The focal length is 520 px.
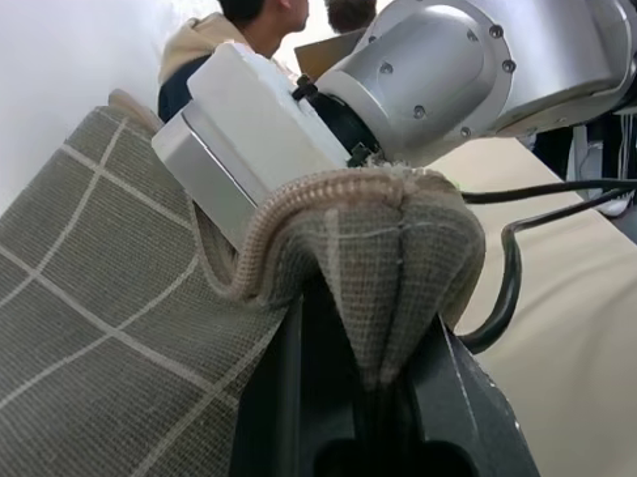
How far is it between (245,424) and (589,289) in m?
0.300

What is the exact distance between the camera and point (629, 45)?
21.3 cm

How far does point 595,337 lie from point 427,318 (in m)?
0.250

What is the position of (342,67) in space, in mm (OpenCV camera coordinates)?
(8, -62, 191)

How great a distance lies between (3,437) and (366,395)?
2.53 inches

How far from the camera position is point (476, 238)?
2.82 inches

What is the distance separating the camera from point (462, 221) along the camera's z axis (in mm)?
68

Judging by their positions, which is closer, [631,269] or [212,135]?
[212,135]

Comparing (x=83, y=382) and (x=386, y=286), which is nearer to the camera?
(x=386, y=286)

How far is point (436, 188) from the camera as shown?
70mm

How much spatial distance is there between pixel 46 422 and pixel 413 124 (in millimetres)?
147

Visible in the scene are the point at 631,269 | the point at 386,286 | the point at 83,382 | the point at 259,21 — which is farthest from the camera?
the point at 259,21

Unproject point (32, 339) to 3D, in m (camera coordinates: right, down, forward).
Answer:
(-0.061, 0.021, 0.108)

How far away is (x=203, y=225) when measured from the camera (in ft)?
0.386

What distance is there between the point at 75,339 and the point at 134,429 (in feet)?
0.106

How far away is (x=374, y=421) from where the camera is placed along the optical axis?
0.209 ft

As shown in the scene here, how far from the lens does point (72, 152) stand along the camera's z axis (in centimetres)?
13.6

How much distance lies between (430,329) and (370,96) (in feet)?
0.427

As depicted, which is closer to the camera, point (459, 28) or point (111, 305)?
point (111, 305)

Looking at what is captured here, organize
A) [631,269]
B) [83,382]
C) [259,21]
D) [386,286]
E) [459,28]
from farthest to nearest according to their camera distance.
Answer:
[259,21] > [631,269] > [459,28] > [83,382] > [386,286]

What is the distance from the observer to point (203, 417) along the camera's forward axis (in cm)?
8.4

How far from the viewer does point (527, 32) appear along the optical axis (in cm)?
20.0

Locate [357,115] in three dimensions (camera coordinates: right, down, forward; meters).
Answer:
(0.013, -0.043, 0.183)
